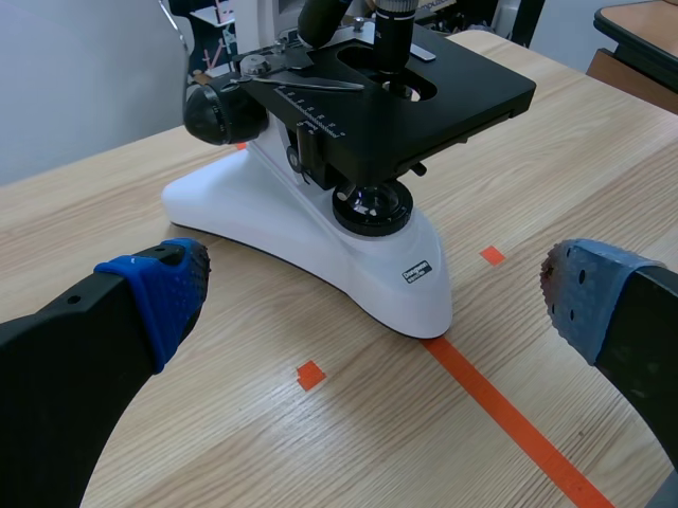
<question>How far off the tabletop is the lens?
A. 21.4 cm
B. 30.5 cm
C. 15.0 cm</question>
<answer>B</answer>
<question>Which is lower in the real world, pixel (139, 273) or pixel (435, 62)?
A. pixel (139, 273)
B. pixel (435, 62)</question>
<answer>B</answer>
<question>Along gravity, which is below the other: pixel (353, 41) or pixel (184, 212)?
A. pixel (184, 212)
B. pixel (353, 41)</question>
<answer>A</answer>
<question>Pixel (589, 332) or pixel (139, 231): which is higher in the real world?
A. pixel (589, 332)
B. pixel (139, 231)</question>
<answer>A</answer>
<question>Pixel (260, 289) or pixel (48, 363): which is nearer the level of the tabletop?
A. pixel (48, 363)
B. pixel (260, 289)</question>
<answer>B</answer>
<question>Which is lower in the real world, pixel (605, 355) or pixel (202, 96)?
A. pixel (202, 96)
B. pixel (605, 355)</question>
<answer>A</answer>
